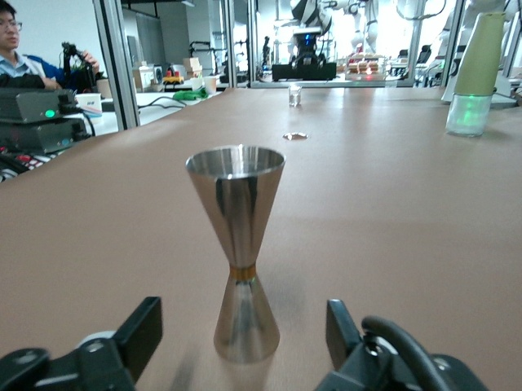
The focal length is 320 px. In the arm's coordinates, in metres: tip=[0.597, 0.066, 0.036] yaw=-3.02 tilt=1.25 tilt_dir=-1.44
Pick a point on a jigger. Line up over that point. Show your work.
Jigger: at (234, 178)
Where the gripper would land: (243, 318)
Offset right in the image ≈ 0.002 m
Offset up in the image ≈ -0.004 m
Image right, in the arm's axes = (cos(yaw), sin(yaw)) = (cos(-3.02), sin(-3.02)) = (-0.993, -0.121)
Image up, in the arm's axes = (-sin(yaw), cos(yaw)) = (0.121, -0.993)
Move = offset right · image right + offset up · image up = 0.002 · (-0.993, -0.121) + (-0.004) · (0.121, -0.993) = (-0.002, 0.004) m
New position = tip + move = (0.597, 0.066) + (-0.002, 0.004) = (0.595, 0.070) m
Distance to move = √((-0.002)² + 0.004²) = 0.004 m
Lined up before moving (within 0.02 m)? 0.004 < 0.02, so yes
